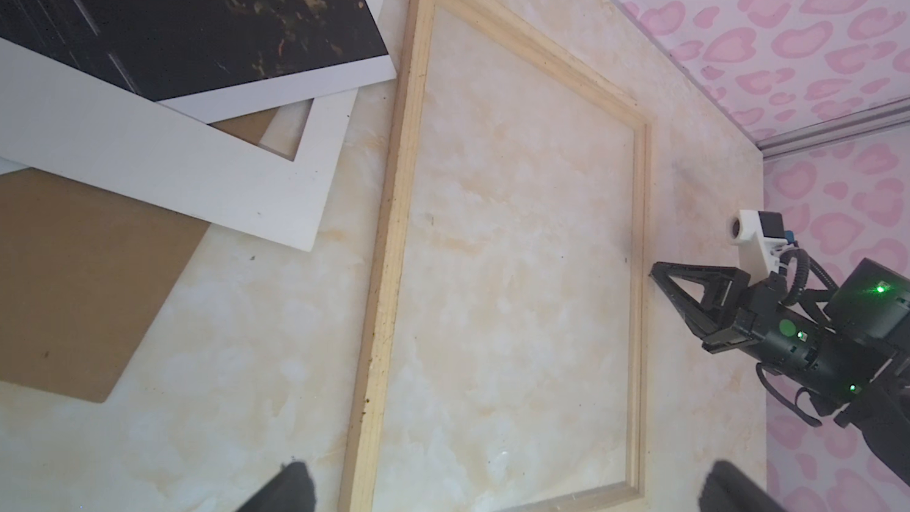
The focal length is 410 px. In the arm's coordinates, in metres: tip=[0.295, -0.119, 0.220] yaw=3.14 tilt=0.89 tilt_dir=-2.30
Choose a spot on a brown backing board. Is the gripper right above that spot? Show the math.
Brown backing board: at (48, 291)
Spot straight below the gripper: (282, 382)
Gap right in the image ≈ -0.104 m
Gap up in the image ≈ 0.049 m
Image right, in the arm's axes = (cos(yaw), sin(yaw)) = (cos(3.14), sin(3.14)) = (-1.000, 0.002)
Image up, in the arm's axes = (-sin(yaw), cos(yaw)) = (-0.002, -1.000)
Move = gap right · image right + gap up · image up = -0.104 · (-1.000, 0.002) + 0.049 · (-0.002, -1.000) = (0.104, -0.049) m
Target = tip + move = (0.295, -0.119) + (0.104, -0.049) = (0.399, -0.168) m
Distance to move = √(0.104² + (-0.049)²) = 0.115 m
Lined up (within 0.02 m)? 0.115 ≥ 0.02, so no
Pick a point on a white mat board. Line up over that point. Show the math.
White mat board: at (187, 170)
Spot straight below the gripper: (282, 382)
Gap right in the image ≈ -0.057 m
Gap up in the image ≈ 0.113 m
Image right, in the arm's axes = (cos(yaw), sin(yaw)) = (cos(3.14), sin(3.14)) = (-1.000, 0.002)
Image up, in the arm's axes = (-sin(yaw), cos(yaw)) = (-0.002, -1.000)
Move = gap right · image right + gap up · image up = -0.057 · (-1.000, 0.002) + 0.113 · (-0.002, -1.000) = (0.057, -0.113) m
Target = tip + move = (0.295, -0.119) + (0.057, -0.113) = (0.352, -0.232) m
Distance to move = √(0.057² + (-0.113)²) = 0.127 m
Lined up to begin with (within 0.02 m)? 0.127 ≥ 0.02, so no
